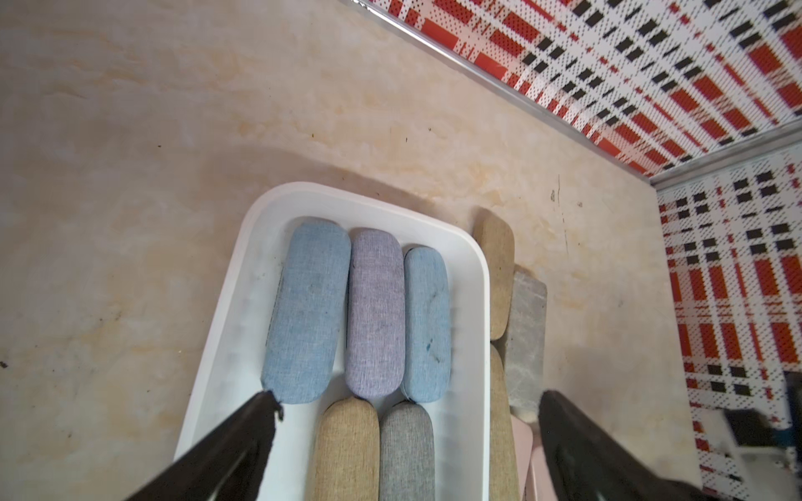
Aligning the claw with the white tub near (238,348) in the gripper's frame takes 15 cm to the left and 10 cm down.
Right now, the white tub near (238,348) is 22 cm from the gripper tips.
